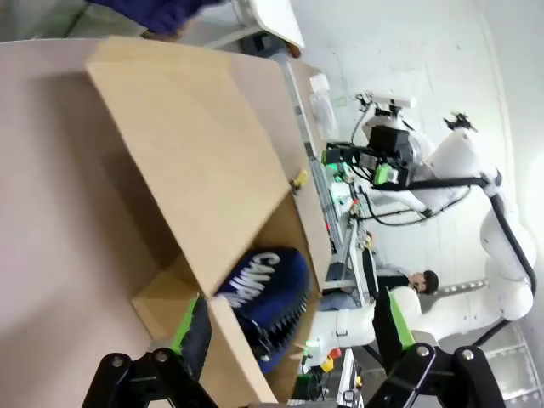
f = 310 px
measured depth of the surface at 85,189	21.7 centimeters
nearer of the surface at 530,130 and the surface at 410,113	the surface at 530,130
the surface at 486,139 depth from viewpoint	264.9 centimeters
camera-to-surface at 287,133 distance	73.3 centimeters
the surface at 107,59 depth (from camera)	17.2 centimeters
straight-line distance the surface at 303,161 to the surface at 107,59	68.3 centimeters
